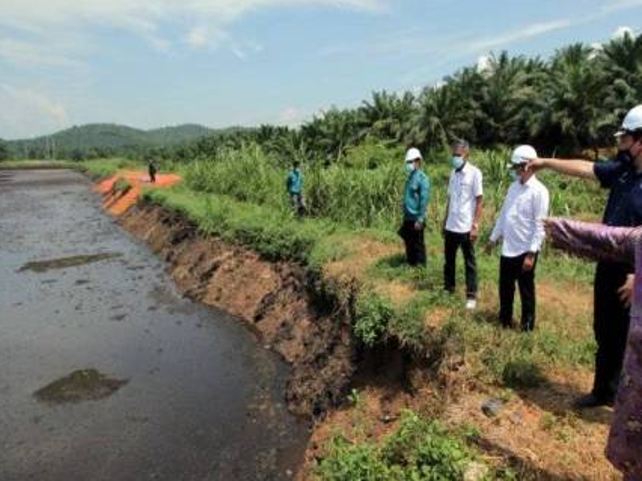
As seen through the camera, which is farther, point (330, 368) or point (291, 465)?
point (330, 368)

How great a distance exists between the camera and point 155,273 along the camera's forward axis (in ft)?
43.8

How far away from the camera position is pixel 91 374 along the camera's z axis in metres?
7.49

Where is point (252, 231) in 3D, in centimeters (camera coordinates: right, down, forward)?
(-157, -20, 1134)

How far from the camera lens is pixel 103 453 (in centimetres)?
558

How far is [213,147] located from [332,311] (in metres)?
37.6

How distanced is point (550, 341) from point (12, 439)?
614cm

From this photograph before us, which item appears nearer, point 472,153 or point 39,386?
point 39,386

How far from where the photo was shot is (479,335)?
4.71 meters

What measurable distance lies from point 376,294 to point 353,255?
196cm

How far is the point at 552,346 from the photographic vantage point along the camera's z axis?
14.4 ft

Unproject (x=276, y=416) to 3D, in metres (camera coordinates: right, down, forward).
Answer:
(-0.56, 2.25, 6.21)

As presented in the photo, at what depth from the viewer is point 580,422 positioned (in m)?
3.42

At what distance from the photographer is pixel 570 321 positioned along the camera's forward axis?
499 centimetres

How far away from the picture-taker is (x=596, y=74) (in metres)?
18.1

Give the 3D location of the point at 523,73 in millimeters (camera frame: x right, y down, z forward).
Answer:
(9549, -7859, 22459)

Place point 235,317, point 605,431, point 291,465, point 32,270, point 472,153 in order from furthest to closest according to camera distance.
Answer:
point 472,153 > point 32,270 > point 235,317 > point 291,465 > point 605,431

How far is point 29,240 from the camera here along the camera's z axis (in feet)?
60.9

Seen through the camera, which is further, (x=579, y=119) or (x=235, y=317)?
(x=579, y=119)

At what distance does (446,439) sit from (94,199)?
1300 inches

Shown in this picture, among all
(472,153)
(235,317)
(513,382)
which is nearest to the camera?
(513,382)

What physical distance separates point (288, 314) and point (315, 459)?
3789 mm

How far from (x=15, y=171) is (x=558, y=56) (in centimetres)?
6765
